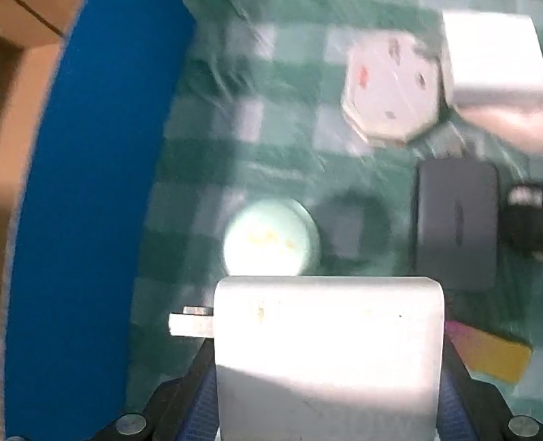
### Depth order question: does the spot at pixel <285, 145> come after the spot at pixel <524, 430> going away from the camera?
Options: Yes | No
Yes

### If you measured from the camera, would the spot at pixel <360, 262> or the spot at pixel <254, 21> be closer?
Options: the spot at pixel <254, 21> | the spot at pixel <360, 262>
the spot at pixel <360, 262>

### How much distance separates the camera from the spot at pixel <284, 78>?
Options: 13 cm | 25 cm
25 cm

